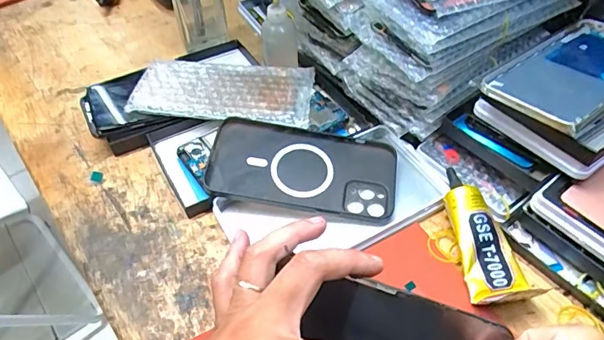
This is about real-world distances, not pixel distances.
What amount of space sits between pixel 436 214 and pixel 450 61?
12.4 centimetres

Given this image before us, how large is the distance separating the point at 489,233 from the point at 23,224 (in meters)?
1.21

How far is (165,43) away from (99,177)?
20.9 centimetres

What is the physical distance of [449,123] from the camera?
39.4 centimetres

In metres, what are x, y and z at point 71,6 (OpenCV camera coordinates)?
(-0.302, -0.214, 0.594)

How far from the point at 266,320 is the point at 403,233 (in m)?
0.17

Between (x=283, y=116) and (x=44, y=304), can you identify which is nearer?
(x=283, y=116)

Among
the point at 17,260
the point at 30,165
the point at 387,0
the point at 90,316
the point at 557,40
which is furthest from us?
the point at 17,260

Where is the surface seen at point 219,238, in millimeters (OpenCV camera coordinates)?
(-68, 57, 374)

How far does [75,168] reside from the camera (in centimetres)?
41.9

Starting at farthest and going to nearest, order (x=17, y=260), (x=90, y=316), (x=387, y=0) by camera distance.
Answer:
(x=17, y=260) → (x=90, y=316) → (x=387, y=0)

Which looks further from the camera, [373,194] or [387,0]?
[373,194]

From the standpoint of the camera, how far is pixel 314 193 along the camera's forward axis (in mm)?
390

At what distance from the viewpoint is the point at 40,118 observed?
18.35 inches

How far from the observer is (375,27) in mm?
371

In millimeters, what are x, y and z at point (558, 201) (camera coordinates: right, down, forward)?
(186, 23, 330)

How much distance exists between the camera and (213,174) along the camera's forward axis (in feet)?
1.29

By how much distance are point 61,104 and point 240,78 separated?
0.19 meters

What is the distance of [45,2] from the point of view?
58.1 cm

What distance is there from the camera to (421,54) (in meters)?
0.34

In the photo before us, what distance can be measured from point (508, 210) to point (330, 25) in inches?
8.81

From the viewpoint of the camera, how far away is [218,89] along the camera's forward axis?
0.45 m

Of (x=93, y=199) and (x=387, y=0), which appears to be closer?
(x=387, y=0)
